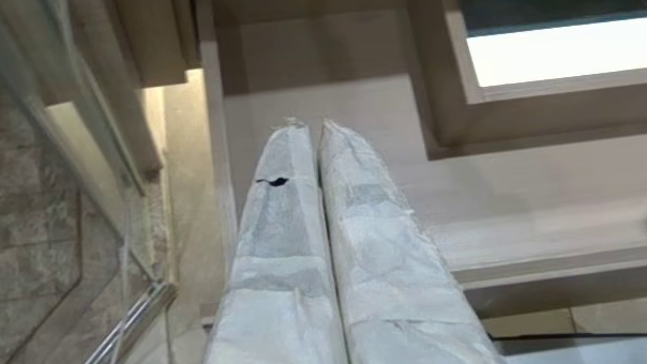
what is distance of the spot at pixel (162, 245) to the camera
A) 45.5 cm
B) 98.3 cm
B
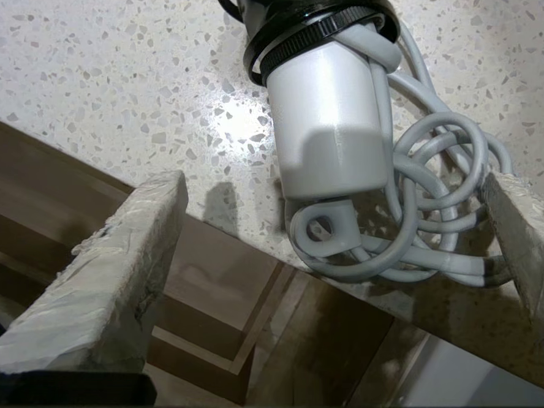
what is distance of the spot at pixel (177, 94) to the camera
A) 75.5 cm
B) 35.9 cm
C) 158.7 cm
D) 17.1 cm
D
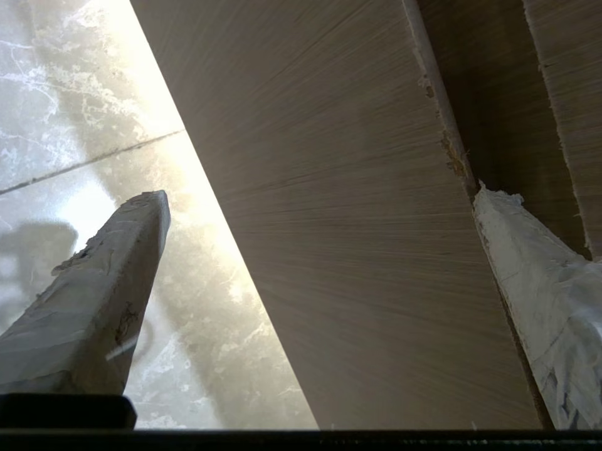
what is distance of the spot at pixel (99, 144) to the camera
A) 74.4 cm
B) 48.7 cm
B
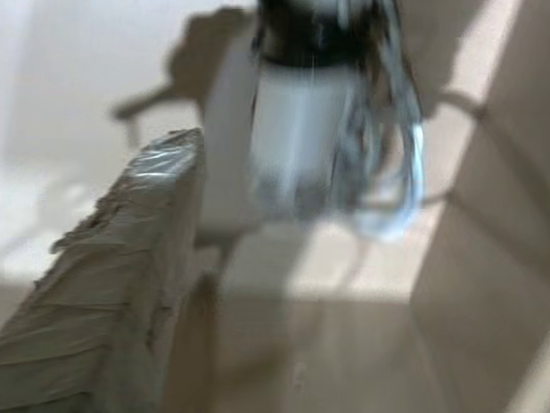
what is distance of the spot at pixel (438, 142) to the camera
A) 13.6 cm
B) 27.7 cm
B
